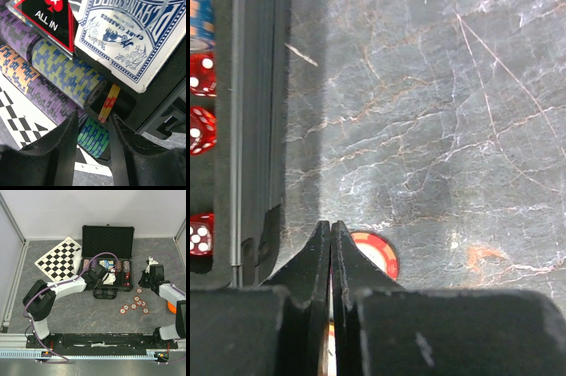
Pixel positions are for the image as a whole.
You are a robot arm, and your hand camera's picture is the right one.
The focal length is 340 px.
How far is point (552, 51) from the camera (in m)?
0.155
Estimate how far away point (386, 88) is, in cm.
17.6
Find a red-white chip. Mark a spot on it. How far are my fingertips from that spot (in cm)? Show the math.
Where the fingertips would meet: at (331, 227), depth ≈ 15.0 cm
Red-white chip: at (379, 252), depth ≈ 18.8 cm
Forward = object depth - fingertip depth = 18.8 - 15.0 = 3.8 cm
Right of the fingertips ≈ 2.6 cm
Down from the fingertips ≈ 1.8 cm
Total distance = √(forward² + right² + down²) = √(3.8² + 2.6² + 1.8²) = 4.9 cm
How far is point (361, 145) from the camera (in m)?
0.184
